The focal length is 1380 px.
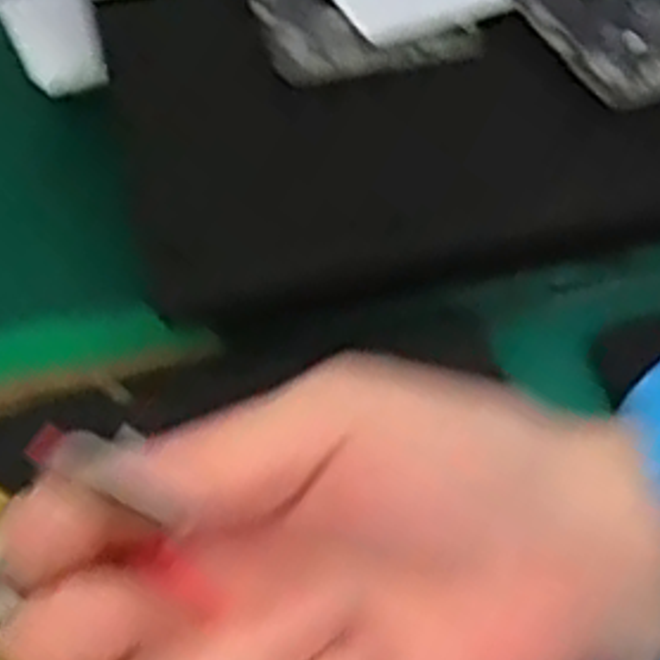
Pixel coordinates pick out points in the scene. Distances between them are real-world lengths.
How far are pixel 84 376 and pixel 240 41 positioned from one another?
4.98 inches

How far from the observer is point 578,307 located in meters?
0.468

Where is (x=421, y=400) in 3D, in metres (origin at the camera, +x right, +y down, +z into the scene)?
(0.018, 0.013, 0.265)

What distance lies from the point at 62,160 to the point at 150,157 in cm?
3.3

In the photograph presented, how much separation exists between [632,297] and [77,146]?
19.8cm

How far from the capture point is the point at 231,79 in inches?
18.68

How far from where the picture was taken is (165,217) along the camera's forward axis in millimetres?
462

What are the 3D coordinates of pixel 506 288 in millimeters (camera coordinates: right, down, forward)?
(60, -14, 465)

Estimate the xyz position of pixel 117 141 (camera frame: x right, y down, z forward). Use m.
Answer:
(-0.071, -0.064, 0.480)

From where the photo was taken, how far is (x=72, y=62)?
491 mm

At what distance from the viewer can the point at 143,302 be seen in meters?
0.452

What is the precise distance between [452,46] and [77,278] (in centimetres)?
14.9

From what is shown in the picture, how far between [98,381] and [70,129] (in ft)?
0.306

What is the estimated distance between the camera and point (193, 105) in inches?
18.70

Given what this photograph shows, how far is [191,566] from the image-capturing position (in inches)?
10.57

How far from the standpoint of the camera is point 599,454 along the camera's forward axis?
269mm

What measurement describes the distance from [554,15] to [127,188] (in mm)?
159

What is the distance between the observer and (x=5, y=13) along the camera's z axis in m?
0.508
